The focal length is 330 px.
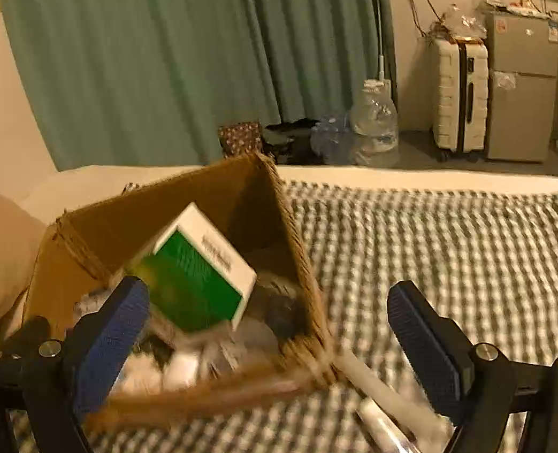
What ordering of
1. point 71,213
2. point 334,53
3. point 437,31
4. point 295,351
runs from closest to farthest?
point 295,351 < point 71,213 < point 437,31 < point 334,53

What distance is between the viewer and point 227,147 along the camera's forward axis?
1.82m

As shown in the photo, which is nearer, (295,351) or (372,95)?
(295,351)

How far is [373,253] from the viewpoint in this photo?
1.384 ft

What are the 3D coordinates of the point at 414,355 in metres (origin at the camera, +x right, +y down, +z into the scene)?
(0.042, 0.041, 0.092)

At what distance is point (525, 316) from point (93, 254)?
540mm

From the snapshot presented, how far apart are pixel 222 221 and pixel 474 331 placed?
1.078ft

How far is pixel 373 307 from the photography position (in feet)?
1.19

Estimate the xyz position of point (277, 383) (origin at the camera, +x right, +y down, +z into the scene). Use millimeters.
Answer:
(-1, 121, 235)

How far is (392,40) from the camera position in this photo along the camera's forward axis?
1.66 meters

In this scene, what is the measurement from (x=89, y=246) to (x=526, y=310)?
0.54m

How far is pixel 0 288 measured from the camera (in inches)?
14.98

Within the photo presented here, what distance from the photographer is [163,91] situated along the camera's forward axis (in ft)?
4.24

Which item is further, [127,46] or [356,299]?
[127,46]

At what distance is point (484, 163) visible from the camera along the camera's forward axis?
1528mm

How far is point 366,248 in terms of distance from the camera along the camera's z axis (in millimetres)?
427

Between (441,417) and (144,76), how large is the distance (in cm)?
140.7

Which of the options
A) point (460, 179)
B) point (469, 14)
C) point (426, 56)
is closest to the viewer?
point (460, 179)

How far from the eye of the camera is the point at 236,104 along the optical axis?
1955mm

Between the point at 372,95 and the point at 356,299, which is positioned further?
the point at 372,95

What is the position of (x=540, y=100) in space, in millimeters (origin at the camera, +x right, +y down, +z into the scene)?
(1354, -591, 1204)

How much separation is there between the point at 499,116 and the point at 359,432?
167.6 centimetres

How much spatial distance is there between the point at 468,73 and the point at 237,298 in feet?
5.18
